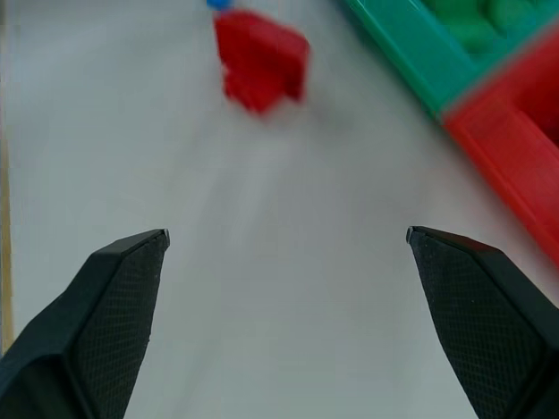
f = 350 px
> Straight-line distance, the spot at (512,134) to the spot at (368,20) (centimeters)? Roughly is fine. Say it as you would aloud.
Eleven centimetres
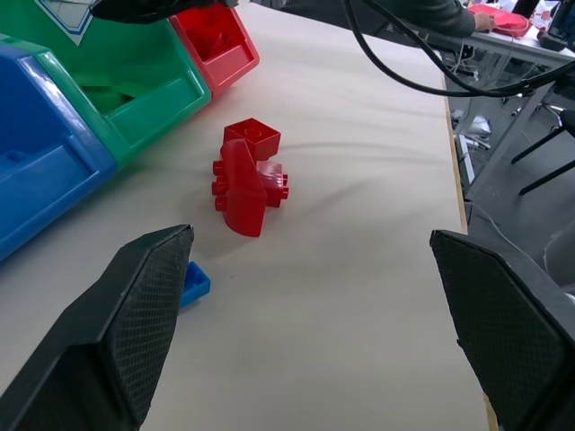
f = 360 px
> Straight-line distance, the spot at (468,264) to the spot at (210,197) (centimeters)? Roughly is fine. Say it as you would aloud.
Eighteen centimetres
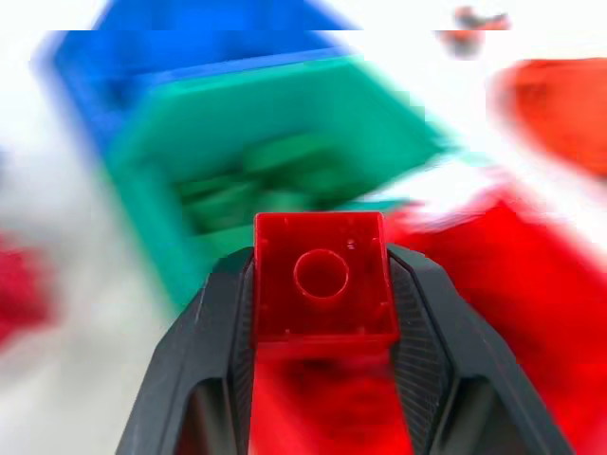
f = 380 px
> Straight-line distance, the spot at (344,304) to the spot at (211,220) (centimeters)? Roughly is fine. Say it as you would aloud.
Fourteen centimetres
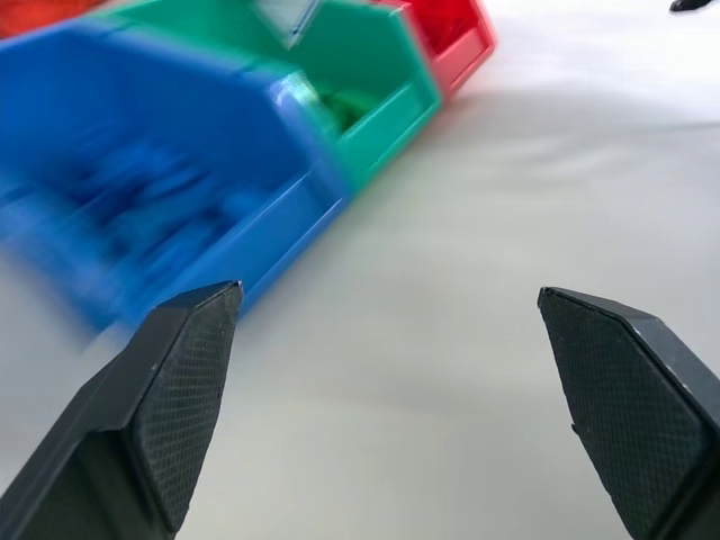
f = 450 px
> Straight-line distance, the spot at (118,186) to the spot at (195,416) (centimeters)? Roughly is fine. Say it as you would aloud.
Twenty-three centimetres
